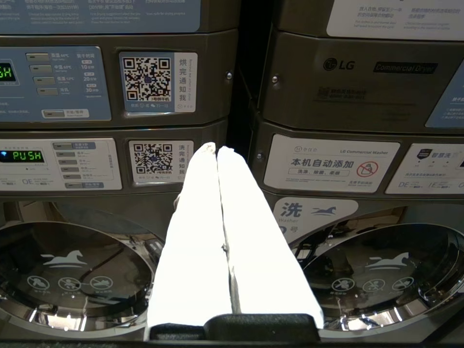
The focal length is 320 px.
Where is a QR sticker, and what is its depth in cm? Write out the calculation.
Pixel: (147, 70)
Opposite edges: (123, 79), (171, 79)
Size in the image = 171 − 123 = 48 px
Real size ≈ 6.2 cm
Depth = focal length × real size / size in the image = 320 × 6.2 / 48 = 41.3 cm
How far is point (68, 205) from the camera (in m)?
0.581
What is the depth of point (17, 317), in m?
0.819
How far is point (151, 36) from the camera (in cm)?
38.2
